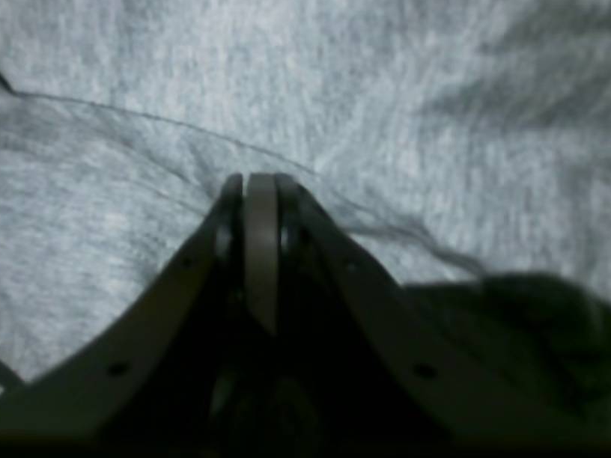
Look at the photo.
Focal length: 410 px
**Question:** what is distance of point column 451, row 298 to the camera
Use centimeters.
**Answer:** It's 12.2 centimeters away.

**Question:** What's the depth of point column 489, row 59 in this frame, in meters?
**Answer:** That's 0.116 meters.

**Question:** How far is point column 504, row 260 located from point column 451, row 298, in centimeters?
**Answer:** Close to 1.8 centimeters.

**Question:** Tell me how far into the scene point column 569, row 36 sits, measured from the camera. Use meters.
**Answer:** Maybe 0.116 meters.

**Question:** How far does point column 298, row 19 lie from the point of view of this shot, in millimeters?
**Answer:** 126 millimeters.

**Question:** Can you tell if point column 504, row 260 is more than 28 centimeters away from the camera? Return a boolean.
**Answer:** False

